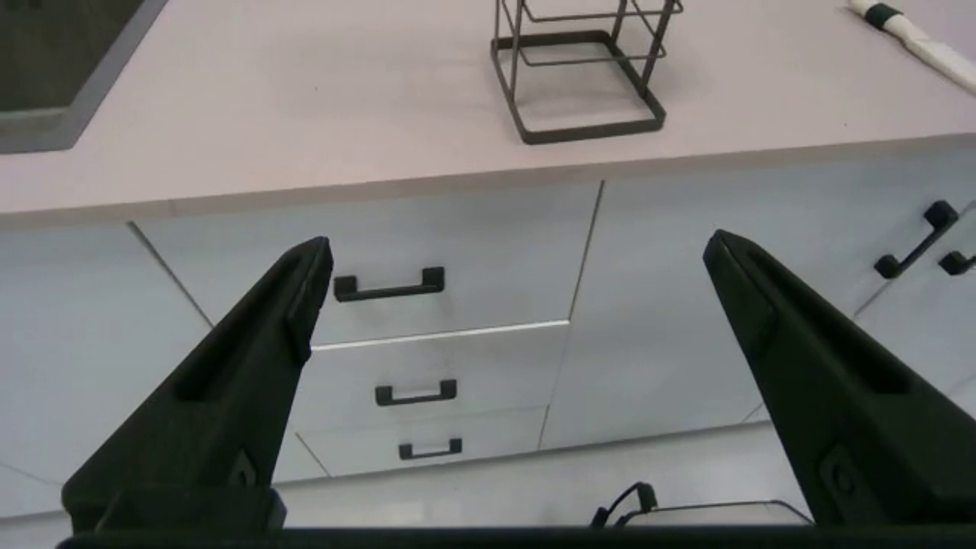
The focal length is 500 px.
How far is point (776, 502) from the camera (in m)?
0.930
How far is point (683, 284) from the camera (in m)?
0.538
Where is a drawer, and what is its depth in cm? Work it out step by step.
Location: (499, 433)
Opposite edges: (317, 455), (541, 429)
Apparent span = √((541 − 317)² + (455 − 429)²) = 226 px
Actual span ≈ 35.3 cm
Depth = focal length × actual span ÷ apparent span = 500 × 35.3 ÷ 226 = 78.1 cm
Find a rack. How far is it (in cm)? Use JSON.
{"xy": [516, 43], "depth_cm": 37.4}
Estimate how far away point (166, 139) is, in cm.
40.0
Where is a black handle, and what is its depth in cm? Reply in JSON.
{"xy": [940, 214], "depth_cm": 49.9}
